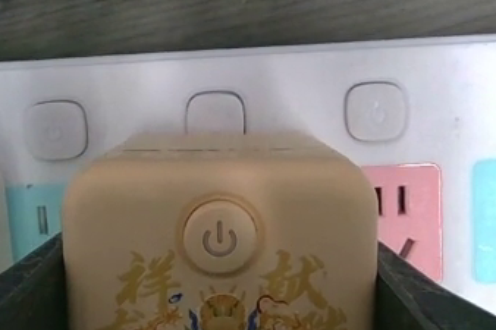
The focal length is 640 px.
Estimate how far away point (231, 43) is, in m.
0.194
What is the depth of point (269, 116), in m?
0.167
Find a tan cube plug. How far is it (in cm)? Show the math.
Position in the image: (220, 241)
Endpoints: (67, 296), (372, 293)
Span in the image = sqrt((372 - 67)**2 + (296 - 293)**2) = 305 px
Physical span ~ 5.4 cm
Distance from the camera = focal length * physical span / span in the image = 640 * 5.4 / 305 = 11.3 cm
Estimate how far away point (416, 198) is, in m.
0.170
